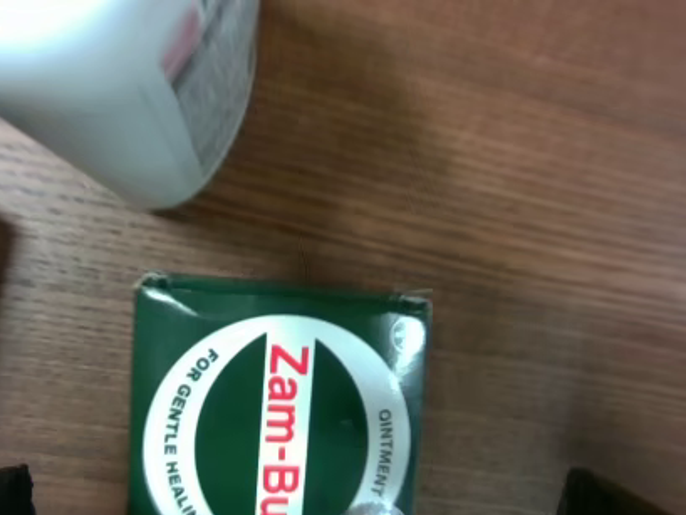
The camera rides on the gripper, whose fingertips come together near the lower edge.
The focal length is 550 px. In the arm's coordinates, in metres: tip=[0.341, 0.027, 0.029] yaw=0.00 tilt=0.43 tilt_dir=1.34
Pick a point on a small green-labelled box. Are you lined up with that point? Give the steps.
Small green-labelled box: at (277, 371)
Going straight down, the gripper lands at: (288, 466)
Offset right in the picture ≈ -0.003 m
Offset up in the picture ≈ 0.019 m
Picture right, in the arm's axes = (cos(yaw), sin(yaw)) = (cos(0.00), sin(0.00)) = (1.000, 0.000)
Picture up, in the arm's axes = (-sin(yaw), cos(yaw)) = (0.000, 1.000)
Move = offset right × picture right + offset up × picture up = -0.003 × (1.000, 0.000) + 0.019 × (0.000, 1.000) = (-0.003, 0.019) m
Target = tip + move = (0.341, 0.027) + (-0.003, 0.019) = (0.338, 0.046) m
Length of the move = √((-0.003)² + 0.019²) = 0.019 m
Lined up (within 0.02 m)? 0.019 < 0.02, so yes
